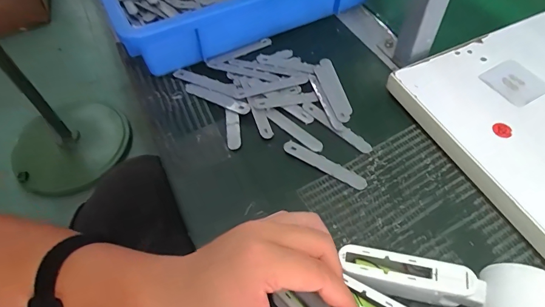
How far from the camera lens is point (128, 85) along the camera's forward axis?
5.001 feet

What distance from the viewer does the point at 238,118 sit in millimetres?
429

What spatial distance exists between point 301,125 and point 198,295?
239 mm

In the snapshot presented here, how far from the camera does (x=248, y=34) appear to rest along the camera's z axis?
1.588 ft

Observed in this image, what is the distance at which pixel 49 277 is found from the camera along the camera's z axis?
0.939 ft

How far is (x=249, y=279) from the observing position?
23.2 centimetres

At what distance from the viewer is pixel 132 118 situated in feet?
4.889

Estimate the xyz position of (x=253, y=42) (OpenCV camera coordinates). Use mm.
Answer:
(-26, -152, 504)

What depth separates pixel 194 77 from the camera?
468mm

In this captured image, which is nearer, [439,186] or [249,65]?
[439,186]

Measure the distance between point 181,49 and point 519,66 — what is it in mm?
397

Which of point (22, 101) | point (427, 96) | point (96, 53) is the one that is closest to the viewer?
point (427, 96)

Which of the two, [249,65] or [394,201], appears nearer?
[394,201]

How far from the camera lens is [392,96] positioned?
0.449 meters

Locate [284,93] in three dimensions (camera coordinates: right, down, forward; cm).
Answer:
(1.5, -7.3, 44.4)

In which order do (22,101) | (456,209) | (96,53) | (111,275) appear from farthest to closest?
(96,53), (22,101), (456,209), (111,275)

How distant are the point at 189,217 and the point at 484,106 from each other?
1.100ft

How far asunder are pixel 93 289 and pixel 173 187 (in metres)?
0.145

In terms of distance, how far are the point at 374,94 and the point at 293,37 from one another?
14.6 centimetres

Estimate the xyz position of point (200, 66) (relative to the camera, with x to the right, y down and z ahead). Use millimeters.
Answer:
(-94, -114, 480)

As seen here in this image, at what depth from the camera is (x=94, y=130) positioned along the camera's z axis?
4.875ft

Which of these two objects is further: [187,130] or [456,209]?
[187,130]

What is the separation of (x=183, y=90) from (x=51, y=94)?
1.318 meters
